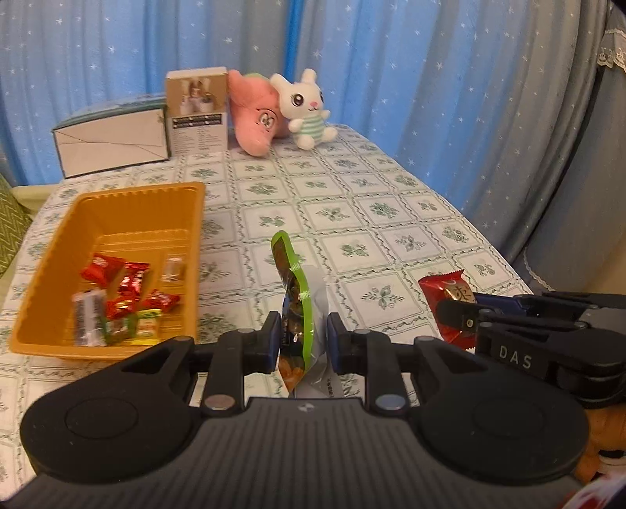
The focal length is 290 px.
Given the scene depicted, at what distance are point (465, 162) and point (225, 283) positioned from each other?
109.7 centimetres

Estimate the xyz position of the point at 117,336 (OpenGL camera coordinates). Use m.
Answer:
(-0.200, -0.095, -0.254)

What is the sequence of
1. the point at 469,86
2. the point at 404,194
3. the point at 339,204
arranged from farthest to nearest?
the point at 469,86 > the point at 404,194 > the point at 339,204

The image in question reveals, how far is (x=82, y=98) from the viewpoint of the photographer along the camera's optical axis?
698 mm

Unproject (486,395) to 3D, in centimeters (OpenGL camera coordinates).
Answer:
(4.4, -3.6, -5.5)

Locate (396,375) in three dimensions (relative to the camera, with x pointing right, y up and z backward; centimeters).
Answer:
(2.5, -3.5, -7.1)

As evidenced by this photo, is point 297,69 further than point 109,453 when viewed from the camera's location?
Yes

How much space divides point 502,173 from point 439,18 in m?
0.68

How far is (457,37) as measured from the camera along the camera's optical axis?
64.3 centimetres

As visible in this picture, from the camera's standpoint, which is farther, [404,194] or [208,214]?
[404,194]

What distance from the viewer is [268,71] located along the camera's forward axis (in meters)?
0.71

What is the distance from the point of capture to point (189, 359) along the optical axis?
85mm

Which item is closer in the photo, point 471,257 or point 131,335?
point 131,335

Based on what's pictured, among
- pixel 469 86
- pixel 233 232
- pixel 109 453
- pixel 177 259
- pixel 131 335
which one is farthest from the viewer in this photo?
pixel 469 86

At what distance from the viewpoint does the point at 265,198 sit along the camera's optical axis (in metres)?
0.48

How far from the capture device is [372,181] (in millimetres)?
576

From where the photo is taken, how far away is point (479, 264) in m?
0.42

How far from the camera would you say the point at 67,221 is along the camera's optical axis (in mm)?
304

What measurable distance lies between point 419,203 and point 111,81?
97.9cm

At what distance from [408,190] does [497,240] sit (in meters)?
0.92

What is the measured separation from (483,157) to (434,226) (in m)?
0.81

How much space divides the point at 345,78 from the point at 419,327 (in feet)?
2.45

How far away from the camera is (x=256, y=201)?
1.560ft
